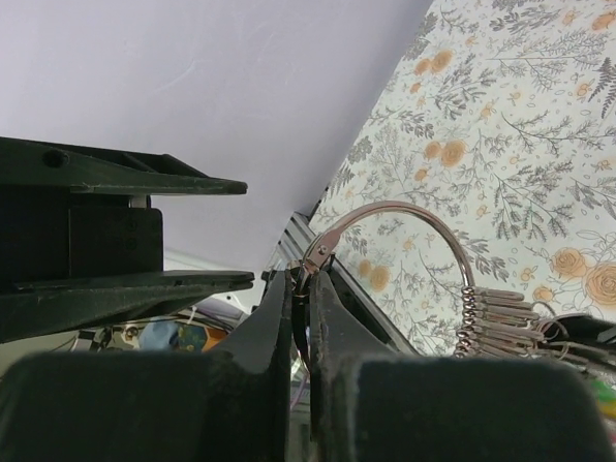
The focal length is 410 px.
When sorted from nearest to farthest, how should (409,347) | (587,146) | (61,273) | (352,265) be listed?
(61,273) < (587,146) < (409,347) < (352,265)

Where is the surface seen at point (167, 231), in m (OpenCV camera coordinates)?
(-0.278, 0.000, 0.799)

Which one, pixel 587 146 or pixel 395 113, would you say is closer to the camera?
pixel 587 146

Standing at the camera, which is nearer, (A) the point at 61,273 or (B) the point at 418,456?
(B) the point at 418,456

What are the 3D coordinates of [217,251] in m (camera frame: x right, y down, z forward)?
(-0.191, 0.044, 0.856)

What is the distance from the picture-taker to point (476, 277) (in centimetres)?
46.0

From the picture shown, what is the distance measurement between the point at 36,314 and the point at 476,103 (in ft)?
1.80

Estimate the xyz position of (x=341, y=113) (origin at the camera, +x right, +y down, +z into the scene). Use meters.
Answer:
(0.068, -0.237, 0.813)

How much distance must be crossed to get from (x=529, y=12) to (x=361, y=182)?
335mm

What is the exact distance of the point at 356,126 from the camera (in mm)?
836

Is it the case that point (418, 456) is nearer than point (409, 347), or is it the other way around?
point (418, 456)

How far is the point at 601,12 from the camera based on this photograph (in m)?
0.44

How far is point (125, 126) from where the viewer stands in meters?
0.69

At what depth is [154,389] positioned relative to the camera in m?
0.03

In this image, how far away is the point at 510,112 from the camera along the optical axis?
49.5cm

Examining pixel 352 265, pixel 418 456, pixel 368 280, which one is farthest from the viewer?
pixel 352 265

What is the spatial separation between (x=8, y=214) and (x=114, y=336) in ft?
3.50

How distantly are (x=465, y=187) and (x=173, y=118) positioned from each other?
1.646 ft

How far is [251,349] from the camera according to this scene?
0.08 metres

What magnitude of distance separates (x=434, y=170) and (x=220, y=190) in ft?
1.49

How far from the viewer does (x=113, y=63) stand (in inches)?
25.26

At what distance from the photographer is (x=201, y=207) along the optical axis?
2.625ft

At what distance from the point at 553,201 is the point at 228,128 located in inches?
21.50
